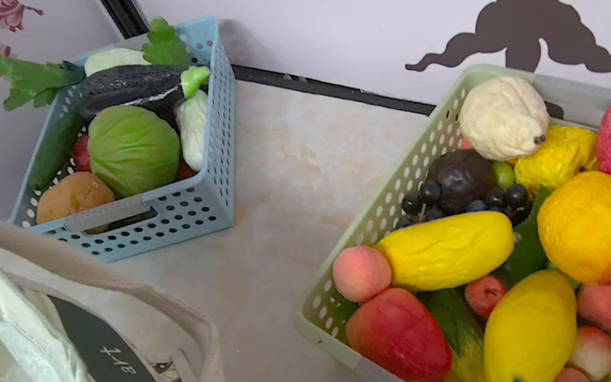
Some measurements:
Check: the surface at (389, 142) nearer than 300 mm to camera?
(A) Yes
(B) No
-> B
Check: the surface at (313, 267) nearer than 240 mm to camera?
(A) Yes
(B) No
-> B
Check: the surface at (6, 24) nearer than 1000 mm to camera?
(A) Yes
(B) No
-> A
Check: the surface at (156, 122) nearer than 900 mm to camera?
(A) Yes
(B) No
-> A
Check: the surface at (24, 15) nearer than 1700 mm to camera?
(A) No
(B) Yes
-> B
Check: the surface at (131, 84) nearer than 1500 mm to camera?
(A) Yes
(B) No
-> A
